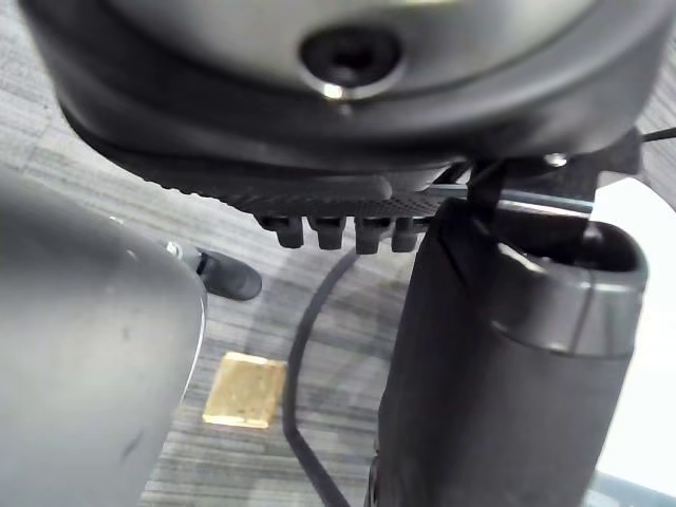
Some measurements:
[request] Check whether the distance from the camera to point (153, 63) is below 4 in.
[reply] yes
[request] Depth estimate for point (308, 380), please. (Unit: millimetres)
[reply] roughly 639 mm
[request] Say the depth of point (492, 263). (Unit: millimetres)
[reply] roughly 44 mm
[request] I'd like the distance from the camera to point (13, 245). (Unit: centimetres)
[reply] roughly 10.8 cm
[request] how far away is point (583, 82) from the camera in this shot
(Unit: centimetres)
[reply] roughly 4.0 cm
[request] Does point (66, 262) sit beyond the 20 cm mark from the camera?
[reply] no
